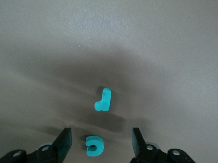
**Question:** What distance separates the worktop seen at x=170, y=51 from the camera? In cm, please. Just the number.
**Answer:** 14.3

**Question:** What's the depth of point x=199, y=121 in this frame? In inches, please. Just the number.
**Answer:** 6.7

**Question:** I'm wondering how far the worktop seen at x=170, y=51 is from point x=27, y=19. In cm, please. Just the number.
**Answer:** 14.7

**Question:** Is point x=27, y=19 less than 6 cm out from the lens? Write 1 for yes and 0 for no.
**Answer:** 0

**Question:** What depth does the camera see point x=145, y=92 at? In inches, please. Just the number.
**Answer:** 6.0

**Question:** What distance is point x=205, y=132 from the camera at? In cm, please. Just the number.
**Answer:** 17.5

